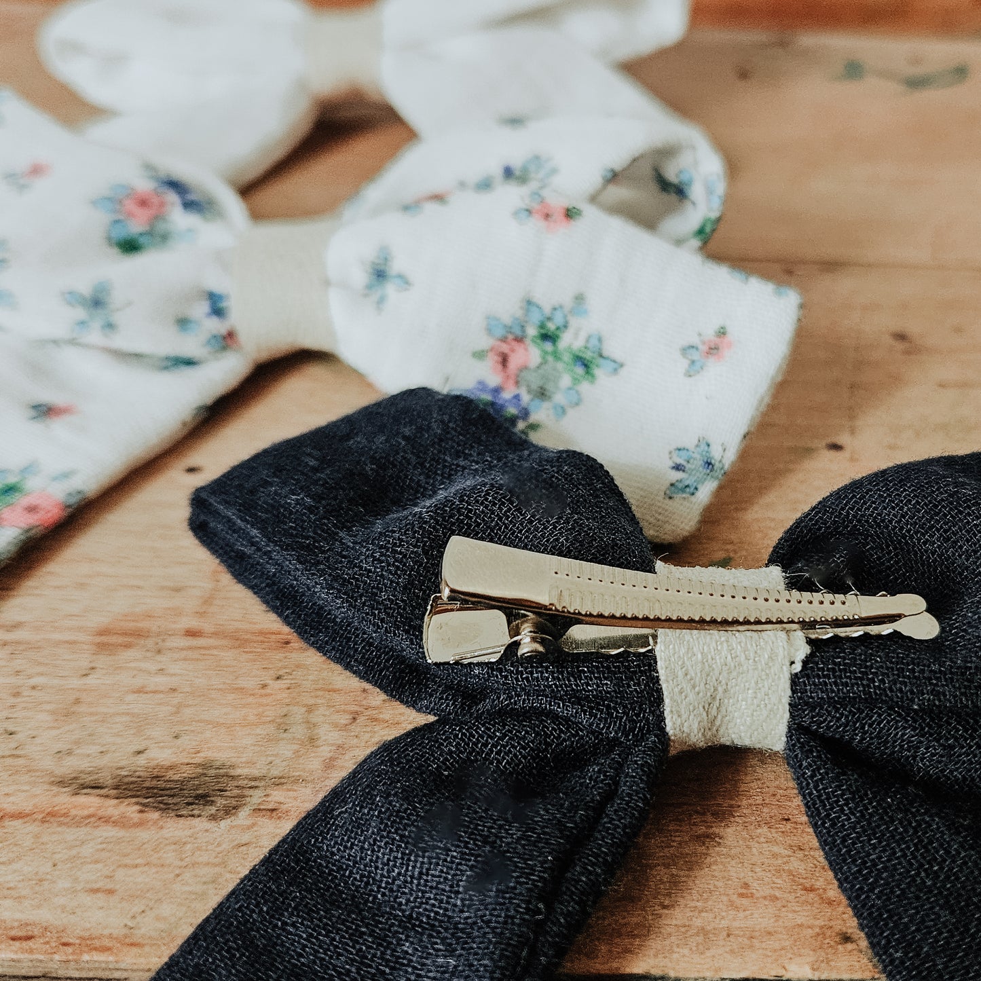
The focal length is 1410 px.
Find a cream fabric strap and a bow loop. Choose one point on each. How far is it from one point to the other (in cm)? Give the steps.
Cream fabric strap: at (729, 676), depth ≈ 12.8 cm
Bow loop: at (407, 527), depth ≈ 13.6 cm
Gap in the image plane ≈ 3.3 cm
Depth gap = 13.6 − 12.8 = 0.8 cm
Total distance = √(gap in the image plane² + depth gap²) = √(3.3² + 0.8²) = 3.4 cm
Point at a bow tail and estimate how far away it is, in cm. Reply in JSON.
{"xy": [441, 857], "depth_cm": 12.2}
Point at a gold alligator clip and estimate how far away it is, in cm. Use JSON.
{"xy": [623, 606], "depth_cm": 12.5}
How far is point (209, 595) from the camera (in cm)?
15.4
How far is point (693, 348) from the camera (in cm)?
16.3
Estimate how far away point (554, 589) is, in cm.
12.5
